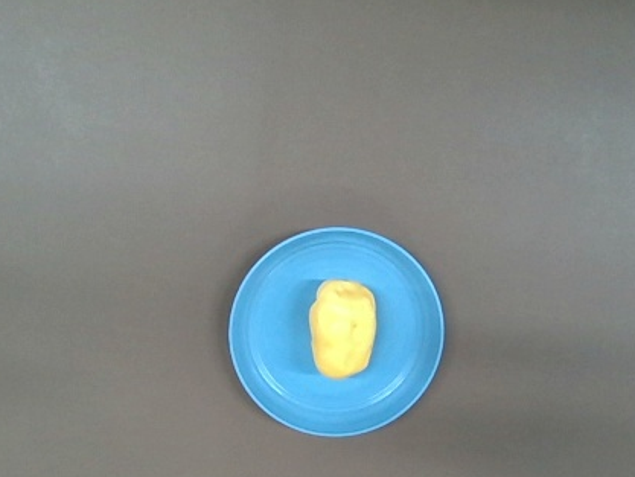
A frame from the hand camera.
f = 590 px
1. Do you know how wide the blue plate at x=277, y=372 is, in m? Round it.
0.20
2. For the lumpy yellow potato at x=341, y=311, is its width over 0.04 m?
Yes.
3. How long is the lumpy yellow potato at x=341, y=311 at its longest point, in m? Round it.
0.08
